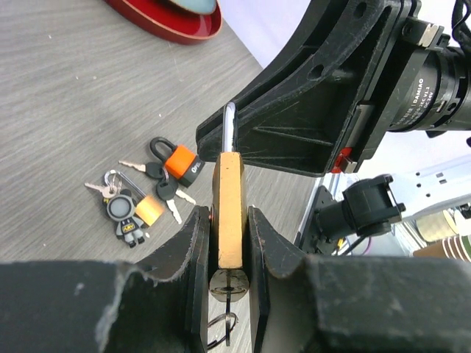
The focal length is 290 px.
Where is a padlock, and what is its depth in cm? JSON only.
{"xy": [184, 165], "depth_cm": 36.2}
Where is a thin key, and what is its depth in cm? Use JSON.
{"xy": [165, 189], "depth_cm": 34.1}
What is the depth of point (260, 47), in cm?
69.0
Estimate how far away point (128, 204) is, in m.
0.29
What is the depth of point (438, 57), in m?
0.17
